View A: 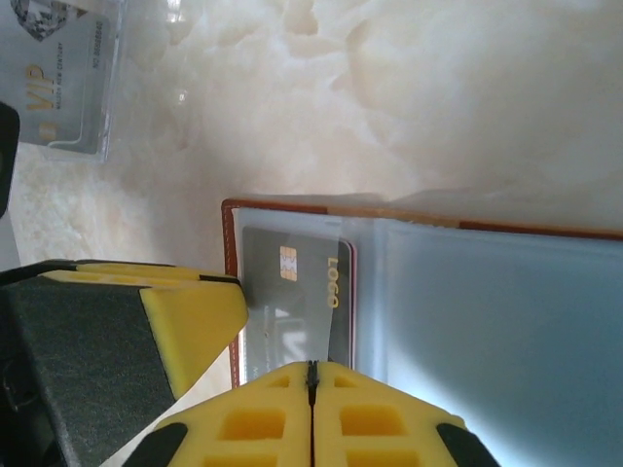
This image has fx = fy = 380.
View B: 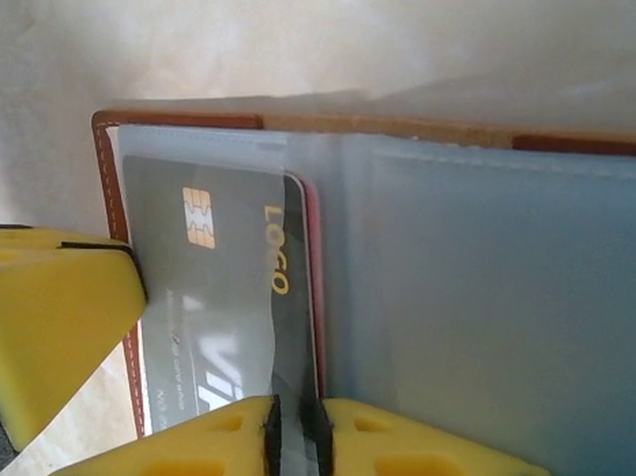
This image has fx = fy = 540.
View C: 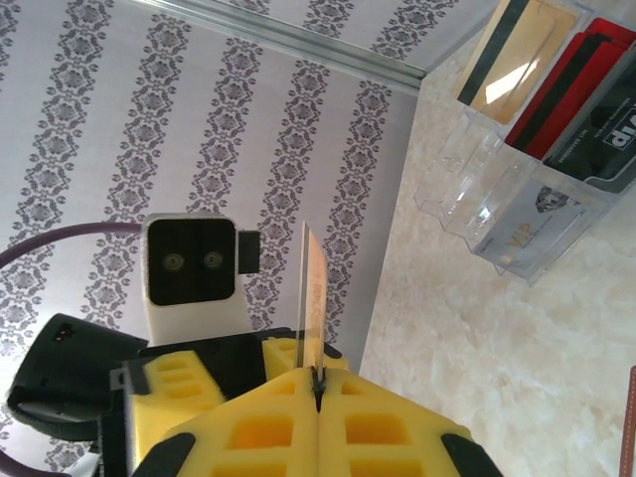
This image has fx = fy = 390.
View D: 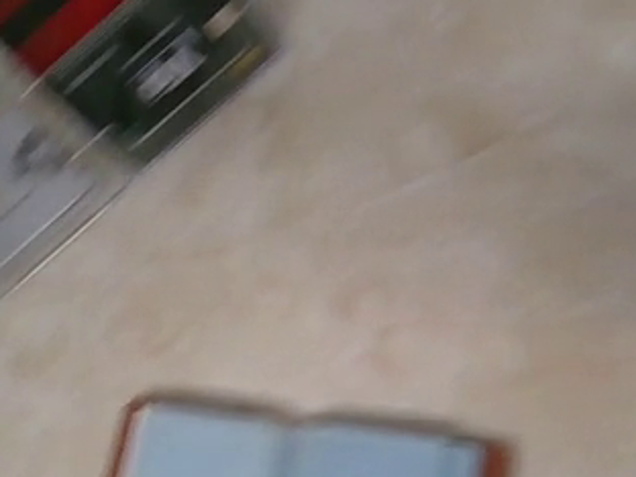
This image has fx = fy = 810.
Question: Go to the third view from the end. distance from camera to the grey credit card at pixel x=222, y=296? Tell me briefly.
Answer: I'd estimate 11 cm.

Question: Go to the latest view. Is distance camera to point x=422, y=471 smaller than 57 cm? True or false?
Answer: true

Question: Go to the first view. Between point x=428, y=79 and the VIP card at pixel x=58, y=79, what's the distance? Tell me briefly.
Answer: I'd say 21 cm.

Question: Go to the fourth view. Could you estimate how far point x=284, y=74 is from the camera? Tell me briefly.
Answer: It's roughly 38 cm from the lens.

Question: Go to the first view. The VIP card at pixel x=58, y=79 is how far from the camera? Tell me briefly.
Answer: It's about 21 cm away.

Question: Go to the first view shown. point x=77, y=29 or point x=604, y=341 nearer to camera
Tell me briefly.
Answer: That would be point x=604, y=341.

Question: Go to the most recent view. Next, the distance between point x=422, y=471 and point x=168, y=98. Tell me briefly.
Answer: They're about 21 cm apart.

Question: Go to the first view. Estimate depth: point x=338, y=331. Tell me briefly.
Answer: About 13 cm from the camera.

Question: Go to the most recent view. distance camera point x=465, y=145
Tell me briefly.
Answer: I'd say 32 cm.

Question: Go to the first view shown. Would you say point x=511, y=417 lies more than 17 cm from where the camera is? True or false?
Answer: false

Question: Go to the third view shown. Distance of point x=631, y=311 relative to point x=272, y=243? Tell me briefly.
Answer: It comes to 58 cm.

